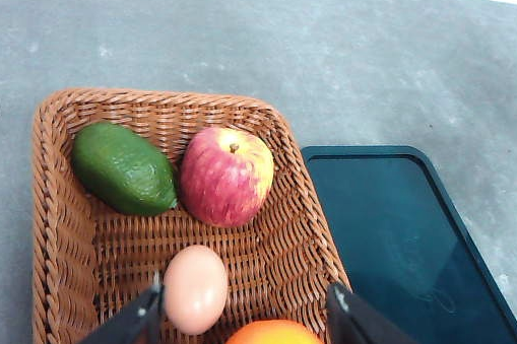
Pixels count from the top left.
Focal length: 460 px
If this photo were mirrored horizontally, which would appear on the right, the red apple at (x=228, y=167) or the green avocado?
=> The green avocado
In the camera image, which one lacks the other on its left side: the green avocado or the red apple?
=> The green avocado
